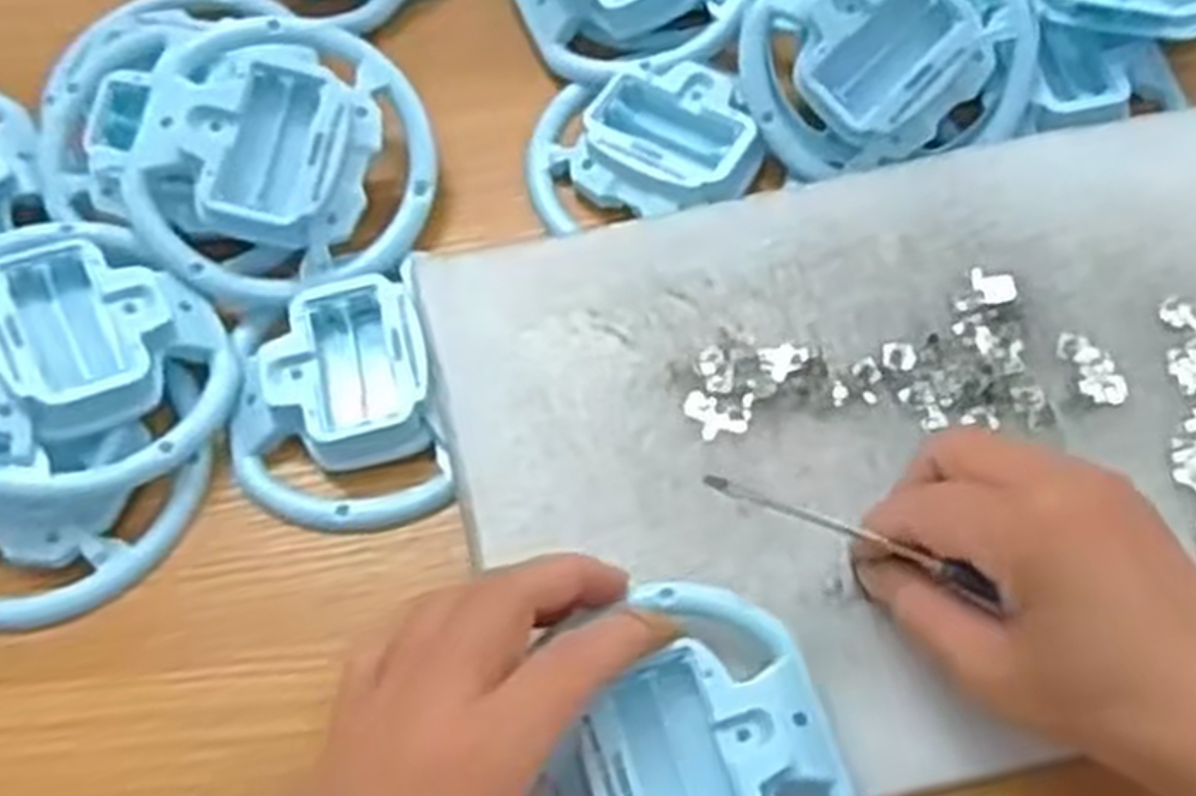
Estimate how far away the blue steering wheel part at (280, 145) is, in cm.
46.7
